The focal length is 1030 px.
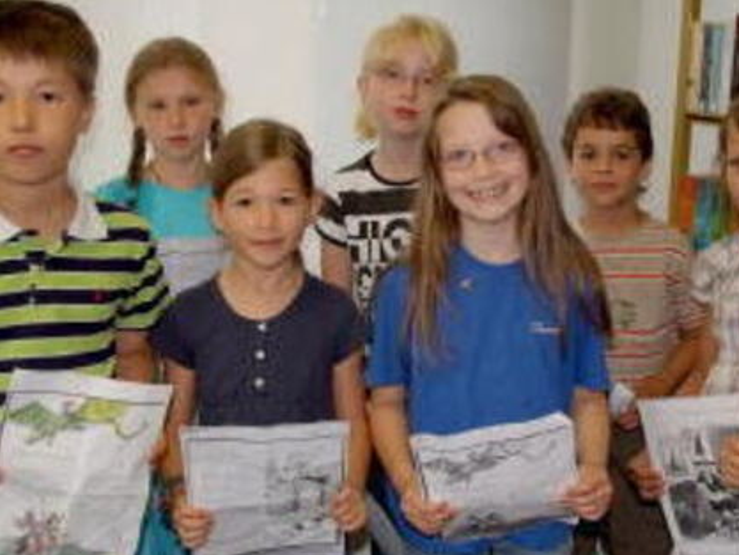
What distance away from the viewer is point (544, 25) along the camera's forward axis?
491 cm

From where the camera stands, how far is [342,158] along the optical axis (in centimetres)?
477

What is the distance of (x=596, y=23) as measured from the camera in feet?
16.7

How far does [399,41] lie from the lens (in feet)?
8.88

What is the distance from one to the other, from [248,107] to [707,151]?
7.09ft

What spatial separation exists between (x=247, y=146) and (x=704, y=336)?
1243 mm

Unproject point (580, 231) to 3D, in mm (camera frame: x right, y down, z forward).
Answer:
(592, -130, 2873)

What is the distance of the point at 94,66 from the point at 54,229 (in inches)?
12.5

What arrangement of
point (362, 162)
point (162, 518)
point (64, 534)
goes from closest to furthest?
point (64, 534) → point (162, 518) → point (362, 162)

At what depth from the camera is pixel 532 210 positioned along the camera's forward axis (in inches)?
80.5

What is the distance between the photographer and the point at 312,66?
4748 millimetres

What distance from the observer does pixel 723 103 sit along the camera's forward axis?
4022 mm

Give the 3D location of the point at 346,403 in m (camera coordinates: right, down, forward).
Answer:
(-0.05, 0.25, 2.08)

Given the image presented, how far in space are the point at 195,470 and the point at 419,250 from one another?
60 centimetres

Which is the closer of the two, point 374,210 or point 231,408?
point 231,408

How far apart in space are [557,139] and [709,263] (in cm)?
266

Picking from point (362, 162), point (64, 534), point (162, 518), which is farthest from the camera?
point (362, 162)

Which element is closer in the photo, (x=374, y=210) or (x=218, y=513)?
(x=218, y=513)

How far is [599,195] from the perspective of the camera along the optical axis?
2.74 metres

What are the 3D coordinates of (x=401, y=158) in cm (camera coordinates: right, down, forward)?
(8, -30, 264)

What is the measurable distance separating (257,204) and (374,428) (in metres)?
0.50

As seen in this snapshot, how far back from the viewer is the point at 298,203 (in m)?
2.15

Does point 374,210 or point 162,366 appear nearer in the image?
point 162,366
